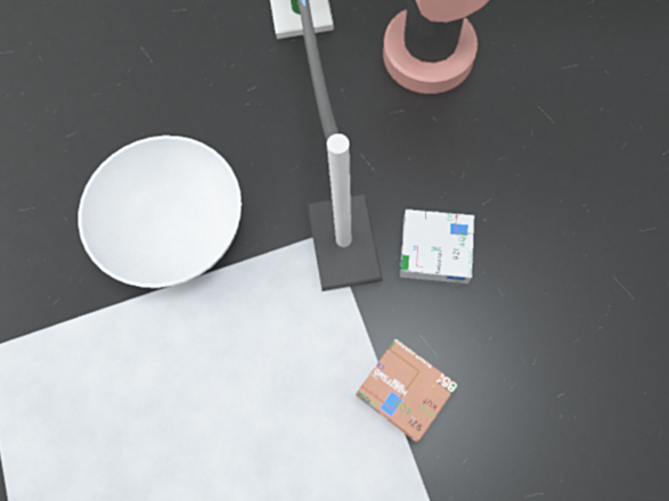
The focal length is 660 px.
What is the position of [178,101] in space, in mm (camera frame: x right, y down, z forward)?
(-204, -194, 857)

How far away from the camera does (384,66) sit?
0.864m

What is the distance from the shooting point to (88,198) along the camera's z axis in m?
0.766

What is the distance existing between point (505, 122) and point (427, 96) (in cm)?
10.5

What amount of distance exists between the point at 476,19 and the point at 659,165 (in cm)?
30.5

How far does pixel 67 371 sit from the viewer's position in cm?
74.9

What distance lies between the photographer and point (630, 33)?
0.868 metres

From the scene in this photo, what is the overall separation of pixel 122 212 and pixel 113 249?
0.052 metres

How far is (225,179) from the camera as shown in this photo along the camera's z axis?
0.786 metres

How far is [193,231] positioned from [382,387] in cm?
29.3

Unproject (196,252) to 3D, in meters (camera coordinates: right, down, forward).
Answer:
(-0.164, 0.002, 0.785)

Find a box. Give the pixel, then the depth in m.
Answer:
[437, 246], 0.754 m

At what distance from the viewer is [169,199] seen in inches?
31.85

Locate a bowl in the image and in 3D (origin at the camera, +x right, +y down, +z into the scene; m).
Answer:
(160,212), at (-0.213, -0.047, 0.804)

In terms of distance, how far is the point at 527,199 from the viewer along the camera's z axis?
798 millimetres

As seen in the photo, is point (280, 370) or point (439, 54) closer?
point (280, 370)

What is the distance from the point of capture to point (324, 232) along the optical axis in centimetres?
77.5
